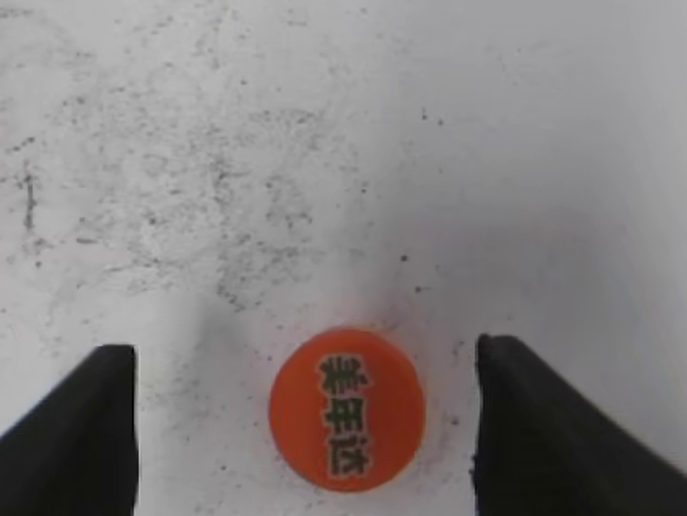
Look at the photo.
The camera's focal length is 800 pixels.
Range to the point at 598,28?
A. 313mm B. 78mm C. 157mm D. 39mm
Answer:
C
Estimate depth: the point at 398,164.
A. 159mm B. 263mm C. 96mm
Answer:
A
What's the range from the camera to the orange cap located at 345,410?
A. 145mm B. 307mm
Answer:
A
